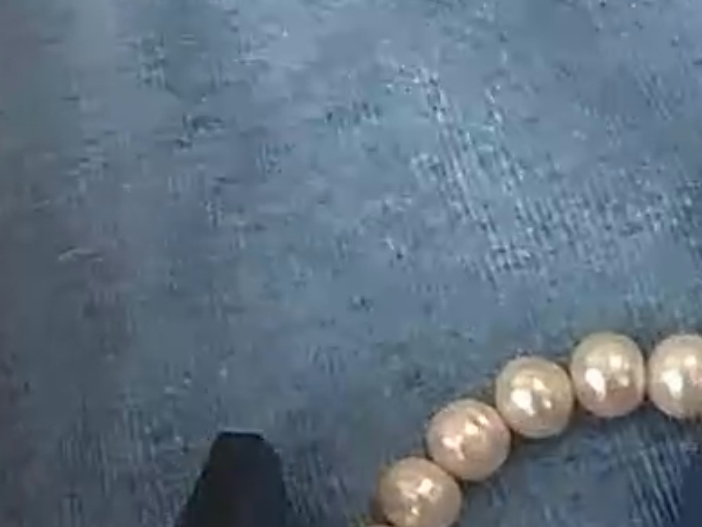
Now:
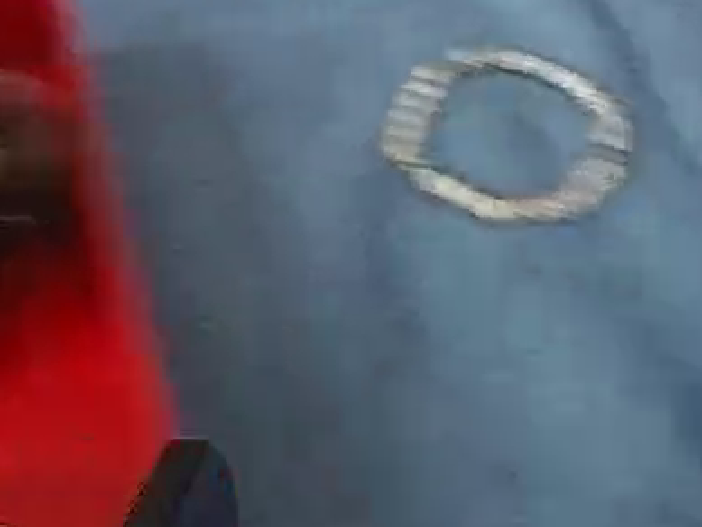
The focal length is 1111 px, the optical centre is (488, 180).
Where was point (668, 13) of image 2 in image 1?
out of view
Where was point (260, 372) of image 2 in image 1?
[21, 257]
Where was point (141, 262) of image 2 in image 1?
out of view
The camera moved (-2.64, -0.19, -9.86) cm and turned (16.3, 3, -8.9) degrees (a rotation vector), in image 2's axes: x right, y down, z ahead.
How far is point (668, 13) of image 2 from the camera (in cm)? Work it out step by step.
Same point in image 1: out of view, so can't triangulate
Depth: about 32.9 cm
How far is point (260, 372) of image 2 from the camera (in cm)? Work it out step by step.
Same point in image 1: (21, 257)
Lens distortion: too large to triangulate
Depth: about 22.9 cm
